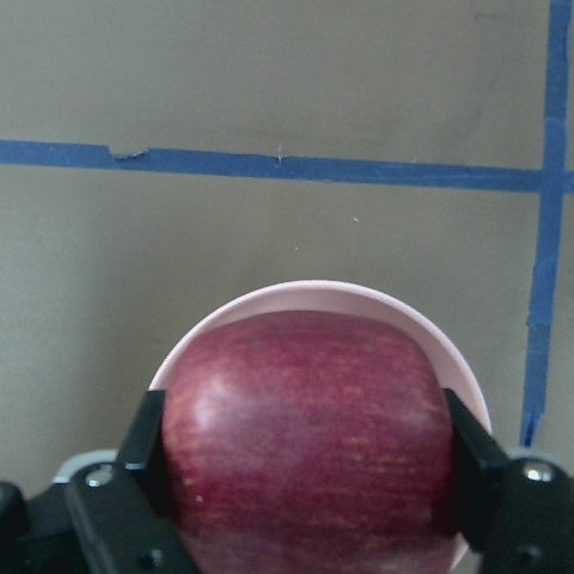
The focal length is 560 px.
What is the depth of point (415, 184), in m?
0.238
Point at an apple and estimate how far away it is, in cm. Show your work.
Location: (307, 427)
Edges: (163, 442), (451, 442)
Size in pixels = 451 - 163 = 288 px
True size ≈ 6.7 cm
Depth = focal length × true size / size in pixels = 560 × 6.7 / 288 = 13.0 cm
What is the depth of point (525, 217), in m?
0.241
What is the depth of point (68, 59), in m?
0.231
